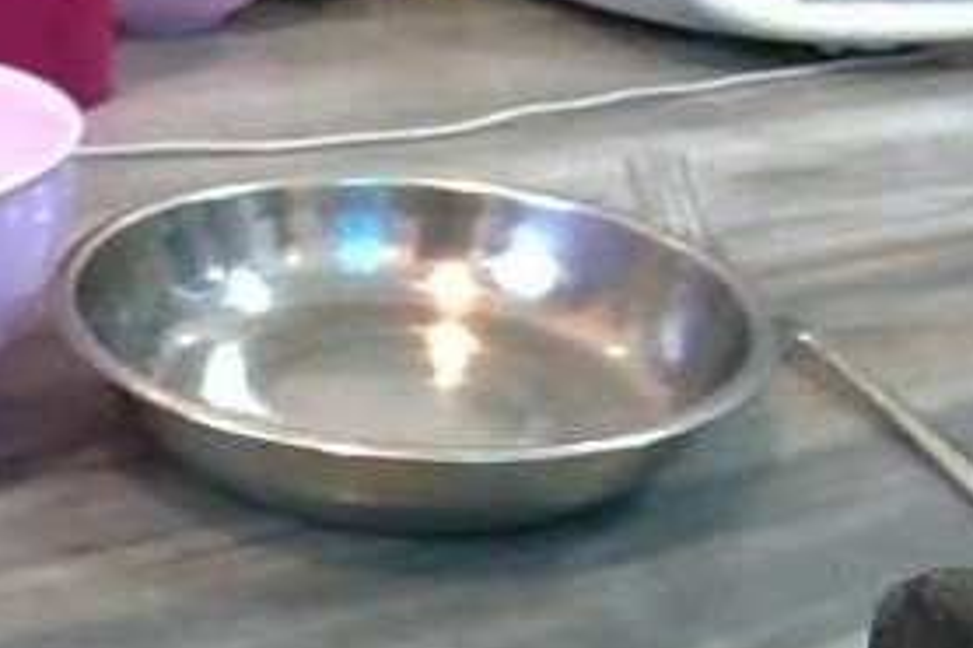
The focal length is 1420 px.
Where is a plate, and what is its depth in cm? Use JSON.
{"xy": [414, 345], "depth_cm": 34.9}
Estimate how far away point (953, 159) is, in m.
0.530
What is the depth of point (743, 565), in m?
0.281
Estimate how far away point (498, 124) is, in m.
0.545
